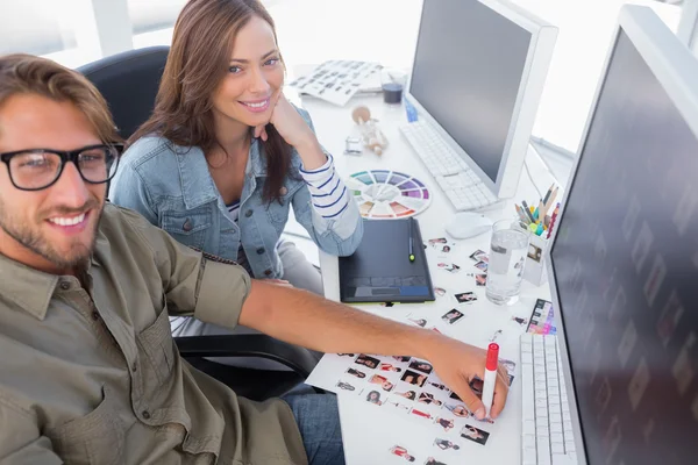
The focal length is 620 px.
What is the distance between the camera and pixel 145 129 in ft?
4.78

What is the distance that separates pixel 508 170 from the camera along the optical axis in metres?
1.44

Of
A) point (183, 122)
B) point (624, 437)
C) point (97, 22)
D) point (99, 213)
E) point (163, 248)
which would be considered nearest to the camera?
point (624, 437)

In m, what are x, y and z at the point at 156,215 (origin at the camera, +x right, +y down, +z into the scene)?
(-0.45, -0.04, 1.44)

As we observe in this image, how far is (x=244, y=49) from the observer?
1.40 meters

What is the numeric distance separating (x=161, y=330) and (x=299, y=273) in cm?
66

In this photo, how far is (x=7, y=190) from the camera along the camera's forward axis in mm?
890

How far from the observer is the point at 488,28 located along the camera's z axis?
4.76 feet

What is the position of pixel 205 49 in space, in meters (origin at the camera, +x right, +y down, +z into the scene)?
(-0.32, -0.41, 1.37)

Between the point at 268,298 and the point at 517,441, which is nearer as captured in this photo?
the point at 517,441

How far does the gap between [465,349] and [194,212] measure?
734mm

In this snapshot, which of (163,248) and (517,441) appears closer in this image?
(517,441)

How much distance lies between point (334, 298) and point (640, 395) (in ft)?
2.53

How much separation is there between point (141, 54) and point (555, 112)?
1.50 metres

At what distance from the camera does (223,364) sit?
1424 mm

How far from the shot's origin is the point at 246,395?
1.36 meters

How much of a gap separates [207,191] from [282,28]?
3.11 meters

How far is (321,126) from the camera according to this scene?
2.11 meters

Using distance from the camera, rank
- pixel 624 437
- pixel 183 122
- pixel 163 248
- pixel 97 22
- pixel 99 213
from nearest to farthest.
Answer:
pixel 624 437, pixel 99 213, pixel 163 248, pixel 183 122, pixel 97 22

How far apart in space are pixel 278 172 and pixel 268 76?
24 cm

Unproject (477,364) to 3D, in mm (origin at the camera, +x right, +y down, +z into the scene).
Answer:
(226, 232, 1087)

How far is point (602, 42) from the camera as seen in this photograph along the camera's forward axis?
84.0 inches

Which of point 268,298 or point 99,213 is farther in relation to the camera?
point 268,298
